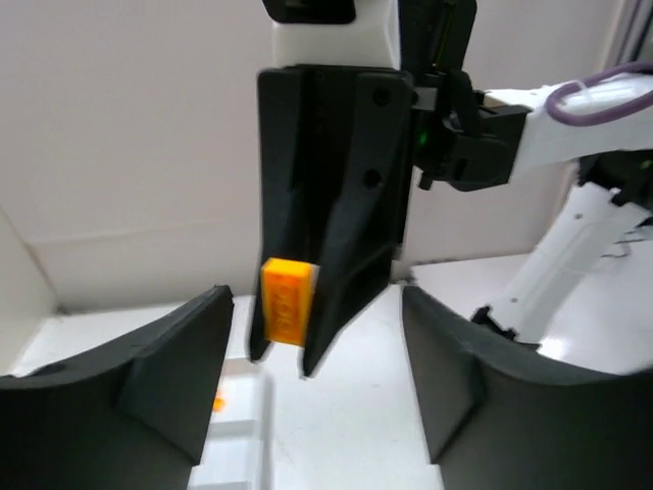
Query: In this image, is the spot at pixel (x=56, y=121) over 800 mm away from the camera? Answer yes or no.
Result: No
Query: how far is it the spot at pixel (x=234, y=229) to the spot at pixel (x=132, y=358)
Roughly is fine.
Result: About 687 mm
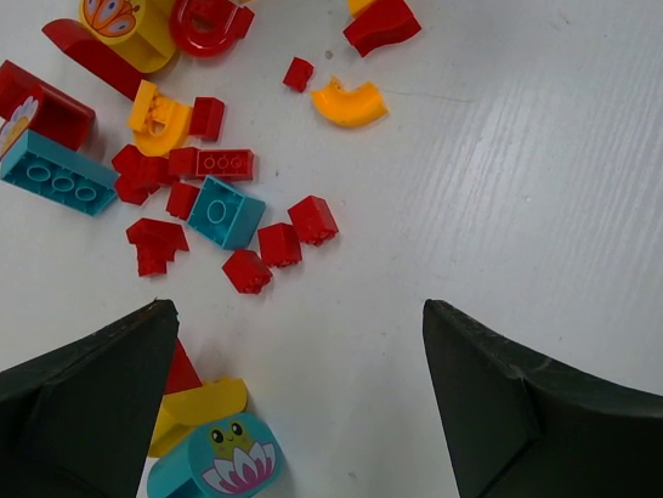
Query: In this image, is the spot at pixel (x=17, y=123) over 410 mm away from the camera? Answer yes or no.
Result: No
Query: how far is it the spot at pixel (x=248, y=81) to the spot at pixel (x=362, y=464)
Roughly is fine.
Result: About 221 mm
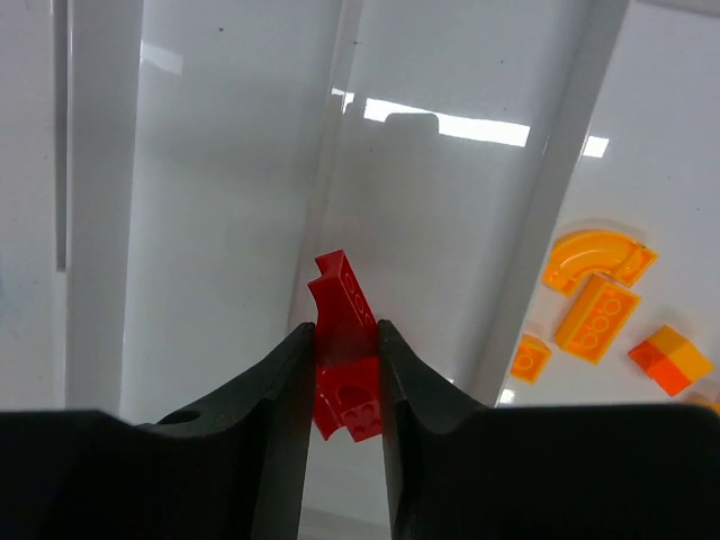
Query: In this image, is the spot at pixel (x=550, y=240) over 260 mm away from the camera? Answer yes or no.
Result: No
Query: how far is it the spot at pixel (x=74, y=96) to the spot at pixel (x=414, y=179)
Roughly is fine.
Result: About 117 mm
